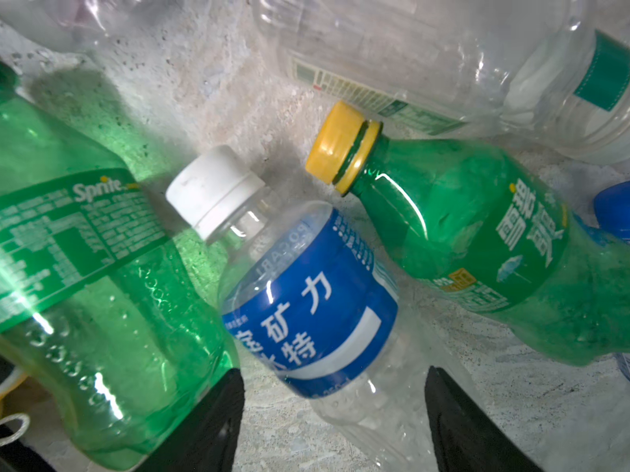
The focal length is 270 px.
Which way should the green bottle @ x=476, y=245 be pushed to move it toward the middle of the photo, left or right?
Answer: left
To set a block down between the blue-label bottle @ x=312, y=294 and the green bottle @ x=476, y=245 in the image, which side of the green bottle @ x=476, y=245 should it go on, left or right?
Answer: left
